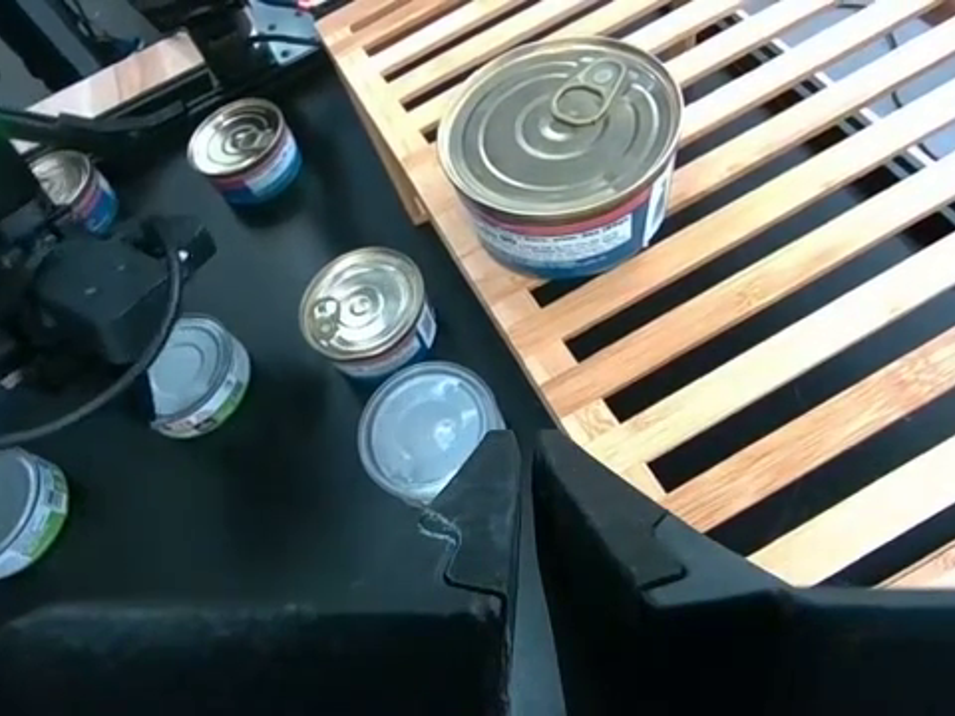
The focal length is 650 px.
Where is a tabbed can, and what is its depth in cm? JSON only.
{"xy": [241, 150], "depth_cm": 54.3}
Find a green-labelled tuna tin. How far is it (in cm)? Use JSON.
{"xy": [201, 368], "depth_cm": 44.7}
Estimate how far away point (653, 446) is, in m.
0.210
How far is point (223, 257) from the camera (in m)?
0.548
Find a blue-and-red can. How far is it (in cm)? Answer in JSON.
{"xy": [76, 187], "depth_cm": 57.1}
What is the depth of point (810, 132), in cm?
25.5
